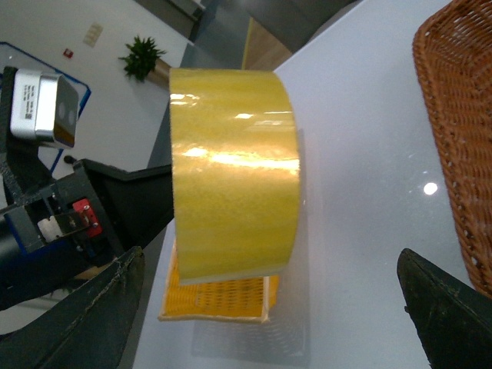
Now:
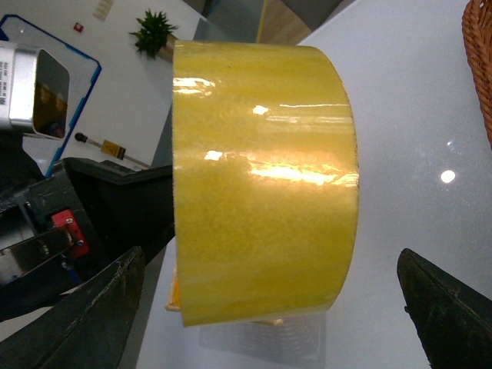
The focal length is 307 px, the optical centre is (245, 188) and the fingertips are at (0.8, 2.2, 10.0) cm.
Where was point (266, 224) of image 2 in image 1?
[239, 197]
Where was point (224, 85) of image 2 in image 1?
[205, 98]
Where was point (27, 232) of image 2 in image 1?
[51, 218]
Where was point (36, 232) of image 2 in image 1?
[59, 218]
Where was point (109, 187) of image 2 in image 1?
[115, 184]
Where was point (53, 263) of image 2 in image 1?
[71, 245]
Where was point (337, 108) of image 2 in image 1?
[284, 114]
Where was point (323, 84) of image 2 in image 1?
[275, 98]
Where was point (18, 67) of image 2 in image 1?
[42, 89]
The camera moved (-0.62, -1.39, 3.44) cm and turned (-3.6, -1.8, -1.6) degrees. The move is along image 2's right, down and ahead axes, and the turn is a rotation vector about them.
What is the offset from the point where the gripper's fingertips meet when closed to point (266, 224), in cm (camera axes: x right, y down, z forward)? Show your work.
Match in image 1: (239, 197)
Lens distortion: small
Corrected for the turn = (239, 197) rotated by (3.6, 1.8, 1.6) degrees = (249, 178)
Shift in y = 178 − 224 = -46 px
Pixels from centre = 178 − 188 = -10 px
Depth = (focal length × move down − pixels from centre × move ahead) / shift = (307 × (-1.39) − (-10) × 3.44) / (-46) = (-426.73 − (-34.4)) / (-46) = -392.33 / (-46) = 8.5 cm
Right of the camera = (x − centre x) × depth / focal length = (266 − 245) × 8.5 / 307 = 0.6 cm
Down from the camera = (y − centre y) × depth / focal length = (224 − 188) × 8.5 / 307 = 1.0 cm
From the fingertips = (right, down, depth) − fingertips = (0.6, 1.0, 8.5) − (0.8, 2.2, 10.0) = (-0.2, -1.2, -1.5) cm
Would the fingertips close on that exact spot? no
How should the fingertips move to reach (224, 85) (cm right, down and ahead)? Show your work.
Match in image 1: (205, 98)
Lens distortion: small
Corrected for the turn = (205, 98) rotated by (3.6, 1.8, 1.6) degrees = (217, 76)
Shift in y = 76 − 85 = -9 px, too small to triangulate
Depth ≈ 8.3 cm
Right of the camera = (x − centre x) × depth / focal length = (224 − 245) × 8.3 / 307 = -0.6 cm
Down from the camera = (y − centre y) × depth / focal length = (85 − 188) × 8.3 / 307 = -2.8 cm
From the fingertips = (right, down, depth) − fingertips = (-0.6, -2.8, 8.3) − (0.8, 2.2, 10.0) = (-1.4, -5.0, -1.7) cm
Would the fingertips close on that exact spot? no
